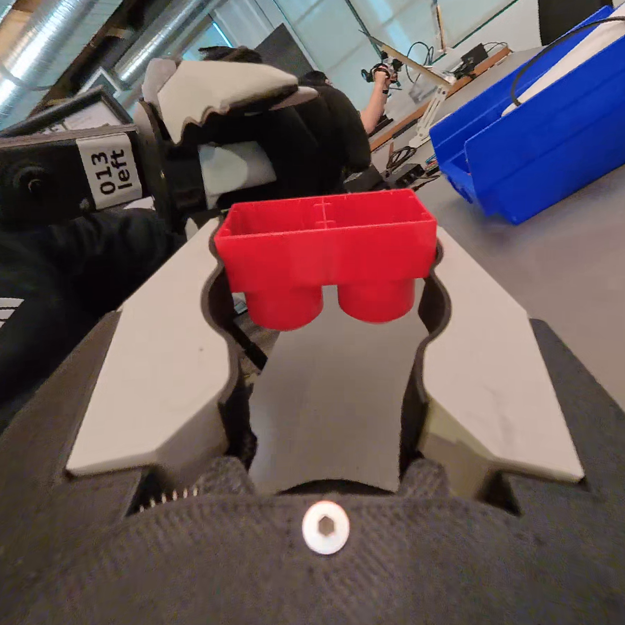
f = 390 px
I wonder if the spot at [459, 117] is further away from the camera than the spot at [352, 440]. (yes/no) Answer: Yes
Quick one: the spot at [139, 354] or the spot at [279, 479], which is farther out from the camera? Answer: spot at [279, 479]
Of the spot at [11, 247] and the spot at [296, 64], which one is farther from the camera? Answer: spot at [296, 64]
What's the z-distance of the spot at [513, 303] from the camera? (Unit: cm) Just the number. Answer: 9.2
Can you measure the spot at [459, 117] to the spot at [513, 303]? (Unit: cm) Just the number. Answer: 50.2
